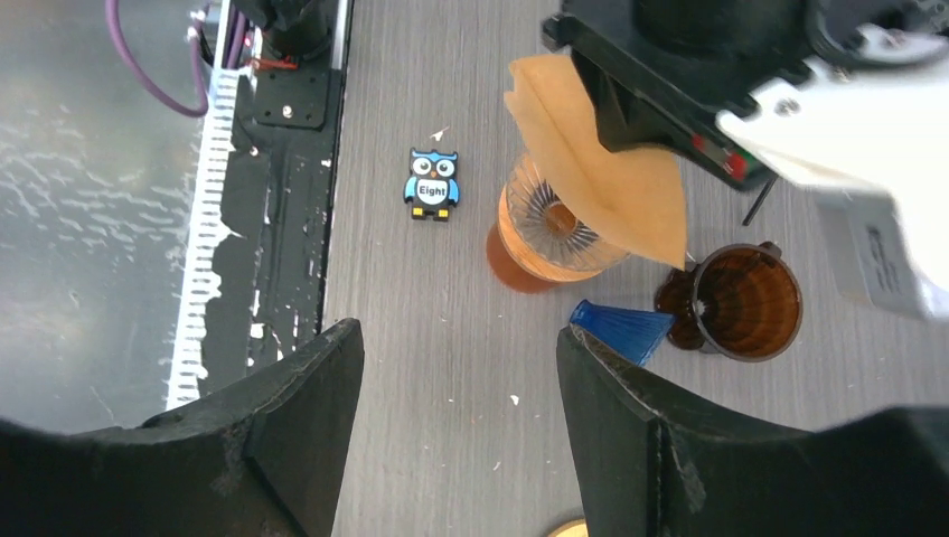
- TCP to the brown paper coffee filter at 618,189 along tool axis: 4.3 inches
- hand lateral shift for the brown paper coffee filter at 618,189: 3.2 inches right
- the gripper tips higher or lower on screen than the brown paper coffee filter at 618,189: lower
